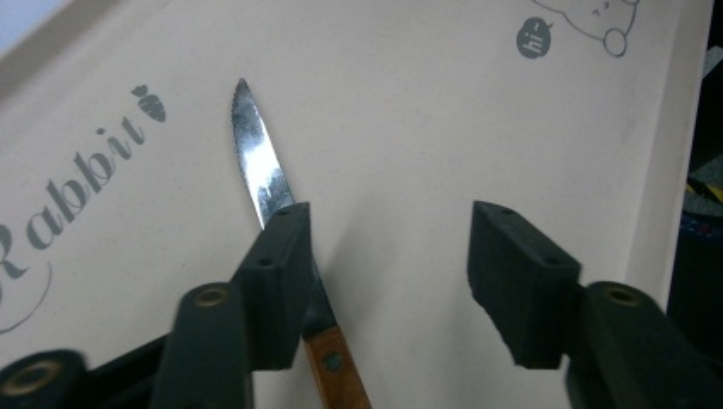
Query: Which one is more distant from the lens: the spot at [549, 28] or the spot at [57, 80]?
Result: the spot at [549, 28]
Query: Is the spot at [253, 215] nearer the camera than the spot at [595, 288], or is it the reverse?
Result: the spot at [595, 288]
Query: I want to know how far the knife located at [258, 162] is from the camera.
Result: 14.9 cm
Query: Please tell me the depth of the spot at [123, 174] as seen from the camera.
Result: 14.2 cm
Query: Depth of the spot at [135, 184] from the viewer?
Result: 14.1 cm
